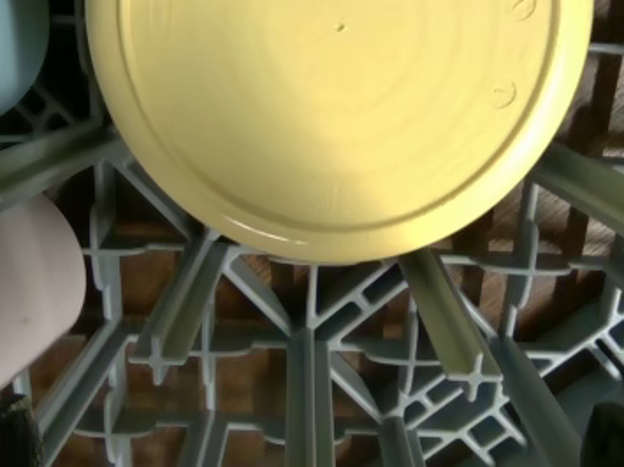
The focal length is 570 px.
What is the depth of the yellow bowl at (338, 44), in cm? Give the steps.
Actual size ≈ 9.4 cm
Edges: (101, 83), (575, 83)
Size in the image = 575 − 101 = 474 px
Distance from the camera = focal length × actual size ÷ size in the image = 570 × 9.4 ÷ 474 = 11.3 cm
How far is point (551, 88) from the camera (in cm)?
11.2
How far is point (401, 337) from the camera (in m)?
0.220
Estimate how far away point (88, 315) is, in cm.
21.7
